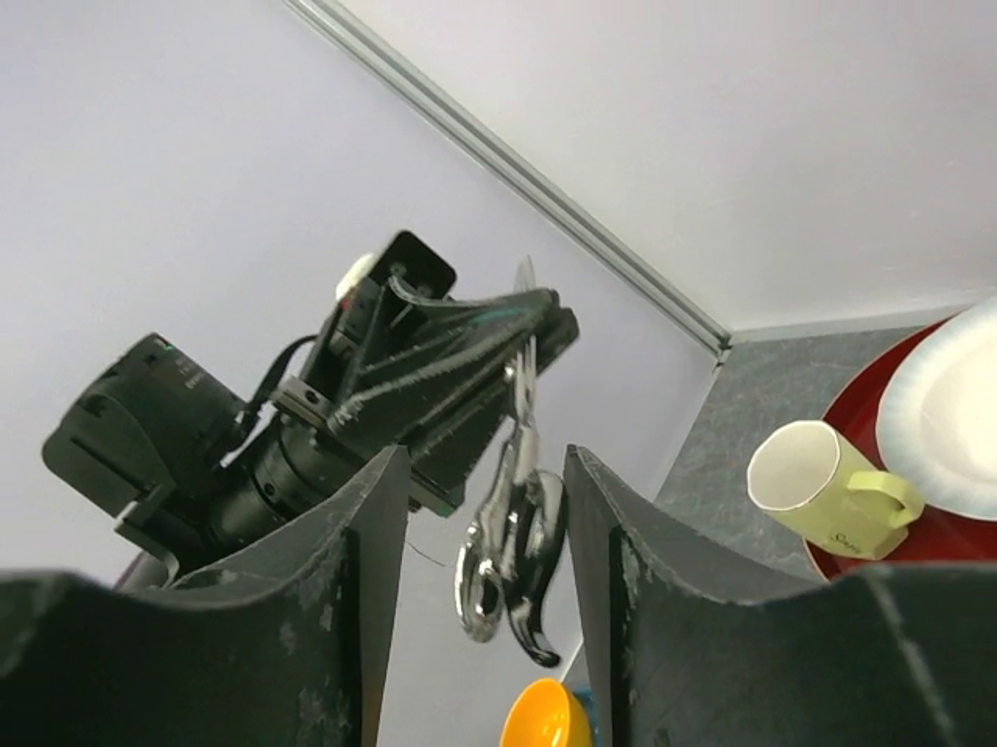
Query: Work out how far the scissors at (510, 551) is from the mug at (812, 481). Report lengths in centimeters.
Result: Roughly 40.2cm
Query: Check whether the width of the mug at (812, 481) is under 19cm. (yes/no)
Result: Yes
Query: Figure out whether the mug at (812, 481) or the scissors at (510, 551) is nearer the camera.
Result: The scissors
